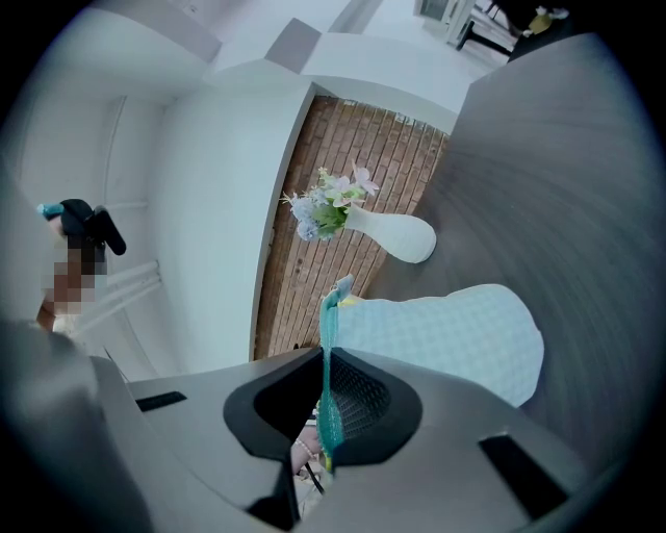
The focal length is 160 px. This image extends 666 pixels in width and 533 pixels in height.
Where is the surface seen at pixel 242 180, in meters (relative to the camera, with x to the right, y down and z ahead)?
(-0.515, -0.541, 0.803)

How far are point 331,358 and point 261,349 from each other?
1608 millimetres

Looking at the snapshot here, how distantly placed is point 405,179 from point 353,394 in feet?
3.21

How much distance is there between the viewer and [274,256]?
1052 mm

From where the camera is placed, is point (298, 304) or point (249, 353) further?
point (249, 353)

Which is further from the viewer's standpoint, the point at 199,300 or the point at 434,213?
the point at 199,300

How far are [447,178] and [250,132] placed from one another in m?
1.05

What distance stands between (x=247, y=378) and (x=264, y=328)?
1403mm

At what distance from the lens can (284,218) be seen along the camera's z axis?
3.138ft

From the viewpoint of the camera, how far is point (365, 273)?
0.96 meters

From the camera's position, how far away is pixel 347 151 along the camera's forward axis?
0.77m

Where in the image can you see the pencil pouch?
[330, 407]

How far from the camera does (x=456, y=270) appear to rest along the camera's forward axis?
0.701ft

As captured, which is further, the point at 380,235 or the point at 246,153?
the point at 246,153

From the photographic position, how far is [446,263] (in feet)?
0.80

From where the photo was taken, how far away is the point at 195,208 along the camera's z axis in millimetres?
926

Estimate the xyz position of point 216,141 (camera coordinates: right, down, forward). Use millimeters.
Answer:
(-756, -876, 747)

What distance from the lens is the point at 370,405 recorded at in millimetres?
64
